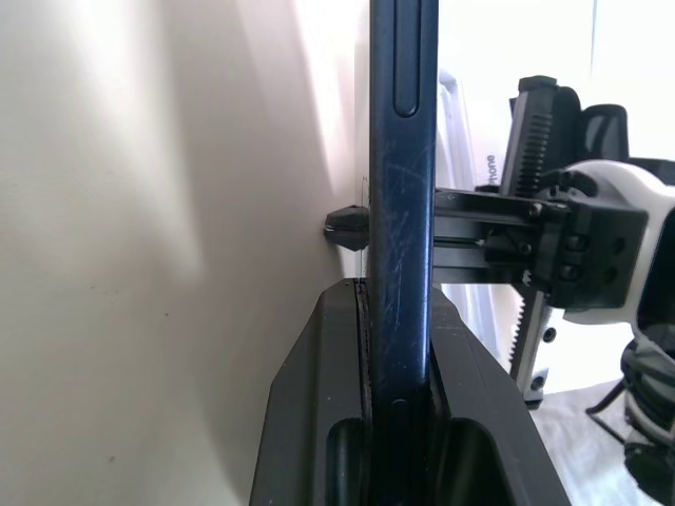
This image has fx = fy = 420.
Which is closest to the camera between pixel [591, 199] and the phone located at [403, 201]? The phone located at [403, 201], I think.
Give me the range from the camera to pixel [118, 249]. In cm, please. It's roughly 8.0 centimetres from the lens.
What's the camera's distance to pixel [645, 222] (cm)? Pixel [645, 222] sits about 12.5 centimetres away.
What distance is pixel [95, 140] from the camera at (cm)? Pixel [95, 140] sits about 7.9 centimetres away.
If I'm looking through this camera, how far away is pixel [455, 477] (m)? 0.059 metres or so.
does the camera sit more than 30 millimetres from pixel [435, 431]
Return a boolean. True
